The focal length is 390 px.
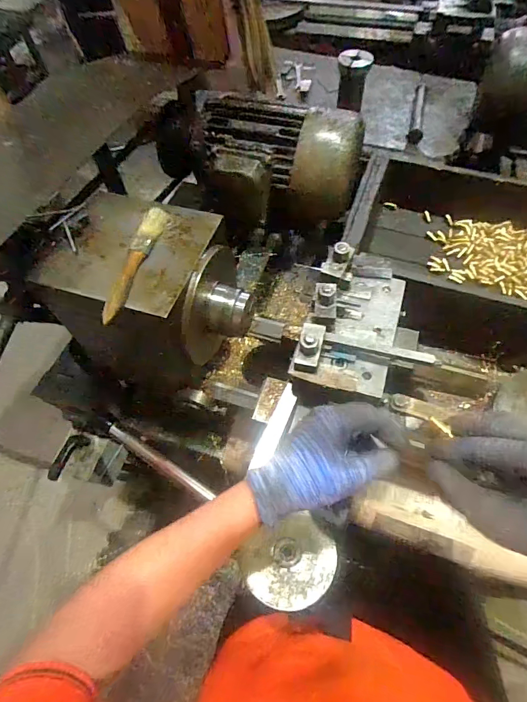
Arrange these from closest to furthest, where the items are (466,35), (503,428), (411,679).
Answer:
(503,428) → (411,679) → (466,35)

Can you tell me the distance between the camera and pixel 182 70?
2.624 ft

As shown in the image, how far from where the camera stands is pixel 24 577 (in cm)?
119.2

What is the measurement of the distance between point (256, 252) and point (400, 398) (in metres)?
0.380

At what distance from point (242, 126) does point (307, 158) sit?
0.386 ft

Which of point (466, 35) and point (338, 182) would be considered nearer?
point (338, 182)

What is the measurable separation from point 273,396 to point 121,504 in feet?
3.529

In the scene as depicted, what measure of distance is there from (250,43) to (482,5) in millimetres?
623

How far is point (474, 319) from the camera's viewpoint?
26.38 inches

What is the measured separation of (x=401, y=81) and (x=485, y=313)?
0.619 m

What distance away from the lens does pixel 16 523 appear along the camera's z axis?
132.3cm

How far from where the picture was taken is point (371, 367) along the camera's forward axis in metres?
0.467

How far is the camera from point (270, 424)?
1.527ft

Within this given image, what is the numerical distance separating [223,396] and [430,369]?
11.22 inches

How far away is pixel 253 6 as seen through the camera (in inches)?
25.47

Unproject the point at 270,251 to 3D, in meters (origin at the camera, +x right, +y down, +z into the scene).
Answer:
(0.014, -0.185, 0.732)

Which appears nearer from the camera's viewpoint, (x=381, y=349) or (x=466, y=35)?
(x=381, y=349)

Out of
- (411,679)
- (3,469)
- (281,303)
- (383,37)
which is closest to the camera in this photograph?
(411,679)

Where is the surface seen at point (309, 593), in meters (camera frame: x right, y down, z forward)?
(0.045, 0.234, 0.376)

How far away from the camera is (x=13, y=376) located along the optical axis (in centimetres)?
129.9

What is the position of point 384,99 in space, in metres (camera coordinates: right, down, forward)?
(0.274, -0.572, 0.888)

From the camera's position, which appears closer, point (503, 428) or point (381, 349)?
point (503, 428)

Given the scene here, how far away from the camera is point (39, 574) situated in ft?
3.917
